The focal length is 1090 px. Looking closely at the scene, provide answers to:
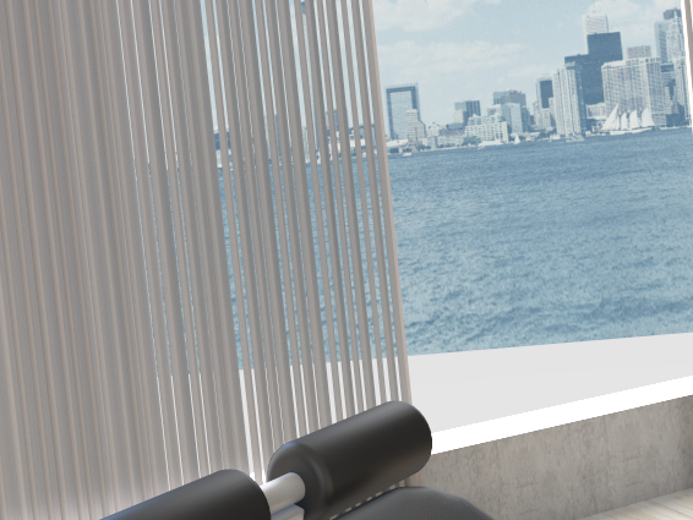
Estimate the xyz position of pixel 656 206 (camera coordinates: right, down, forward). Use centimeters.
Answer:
(898, -154, 3077)

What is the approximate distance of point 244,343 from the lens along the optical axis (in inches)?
98.0

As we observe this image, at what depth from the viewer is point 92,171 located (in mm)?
2391

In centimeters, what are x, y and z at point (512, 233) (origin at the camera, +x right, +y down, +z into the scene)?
(486, -78, 3156)

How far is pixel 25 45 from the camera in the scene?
91.6 inches

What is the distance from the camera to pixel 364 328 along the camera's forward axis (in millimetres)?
2587

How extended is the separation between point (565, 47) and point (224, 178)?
97.2ft

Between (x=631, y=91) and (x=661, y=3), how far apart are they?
2673mm

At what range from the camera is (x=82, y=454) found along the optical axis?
7.83 ft

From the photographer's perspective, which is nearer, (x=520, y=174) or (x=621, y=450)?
(x=621, y=450)

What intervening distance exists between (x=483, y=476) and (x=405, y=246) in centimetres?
2938

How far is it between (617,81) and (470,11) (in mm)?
4729

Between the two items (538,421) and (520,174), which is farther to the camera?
(520,174)

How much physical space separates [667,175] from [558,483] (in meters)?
29.2

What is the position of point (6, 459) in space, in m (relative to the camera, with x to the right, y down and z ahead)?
(-0.70, 0.41, 2.35)

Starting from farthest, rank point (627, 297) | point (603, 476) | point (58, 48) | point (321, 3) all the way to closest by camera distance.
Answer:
point (627, 297) → point (603, 476) → point (321, 3) → point (58, 48)

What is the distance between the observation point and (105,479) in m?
2.41

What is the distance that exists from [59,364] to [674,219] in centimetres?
3009

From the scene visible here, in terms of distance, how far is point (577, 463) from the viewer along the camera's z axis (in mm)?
2905

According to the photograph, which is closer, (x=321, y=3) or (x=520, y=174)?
(x=321, y=3)

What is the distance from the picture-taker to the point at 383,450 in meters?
1.11

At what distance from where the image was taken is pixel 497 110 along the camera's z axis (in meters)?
31.2

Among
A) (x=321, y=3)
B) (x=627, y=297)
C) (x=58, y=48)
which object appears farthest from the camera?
(x=627, y=297)
